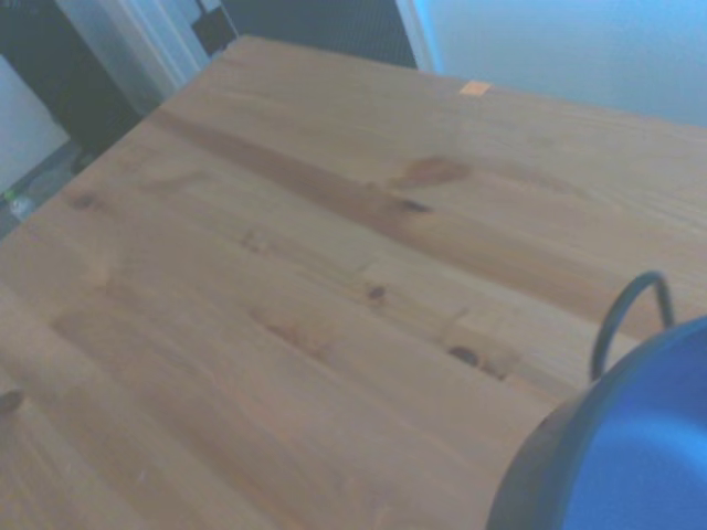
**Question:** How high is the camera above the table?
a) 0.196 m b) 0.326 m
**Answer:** b)

